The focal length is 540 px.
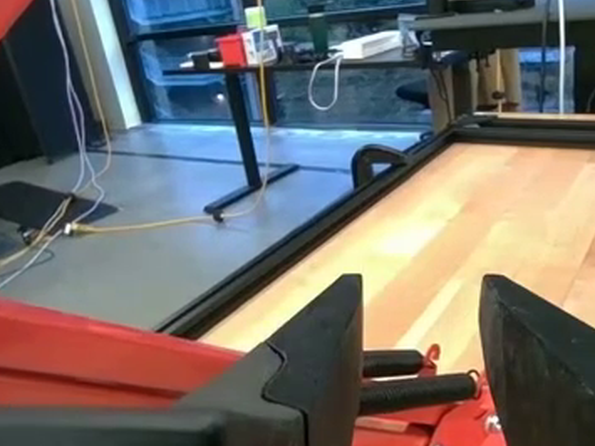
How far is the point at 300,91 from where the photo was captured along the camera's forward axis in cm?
396.3

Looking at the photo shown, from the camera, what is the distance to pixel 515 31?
970mm

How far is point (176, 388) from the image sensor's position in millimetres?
128

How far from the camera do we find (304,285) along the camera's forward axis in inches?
18.53

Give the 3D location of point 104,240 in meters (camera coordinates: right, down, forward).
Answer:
(-0.981, 0.089, 2.927)

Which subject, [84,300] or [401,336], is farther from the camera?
[84,300]

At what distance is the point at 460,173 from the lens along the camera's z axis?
2.176ft

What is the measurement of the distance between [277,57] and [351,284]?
2429 mm

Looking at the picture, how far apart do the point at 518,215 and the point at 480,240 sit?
6.8 centimetres

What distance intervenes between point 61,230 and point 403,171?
9.365 feet

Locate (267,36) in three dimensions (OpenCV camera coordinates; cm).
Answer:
(-13.2, -85.2, 248.5)

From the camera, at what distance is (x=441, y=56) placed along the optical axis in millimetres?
1176

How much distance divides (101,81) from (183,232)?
8.507ft

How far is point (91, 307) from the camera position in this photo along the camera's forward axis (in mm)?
2274

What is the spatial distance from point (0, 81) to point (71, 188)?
1.066 meters

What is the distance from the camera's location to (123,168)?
4121mm

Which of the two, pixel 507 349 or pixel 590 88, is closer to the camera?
pixel 507 349

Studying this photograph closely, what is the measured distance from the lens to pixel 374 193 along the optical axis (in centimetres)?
62.9

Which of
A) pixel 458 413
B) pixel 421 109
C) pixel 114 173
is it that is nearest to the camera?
pixel 458 413

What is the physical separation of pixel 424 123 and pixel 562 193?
301.5cm

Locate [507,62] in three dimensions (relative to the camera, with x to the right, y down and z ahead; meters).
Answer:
(0.933, -0.714, 2.310)

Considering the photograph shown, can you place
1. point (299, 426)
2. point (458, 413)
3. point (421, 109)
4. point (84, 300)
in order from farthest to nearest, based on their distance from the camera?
point (421, 109) → point (84, 300) → point (458, 413) → point (299, 426)
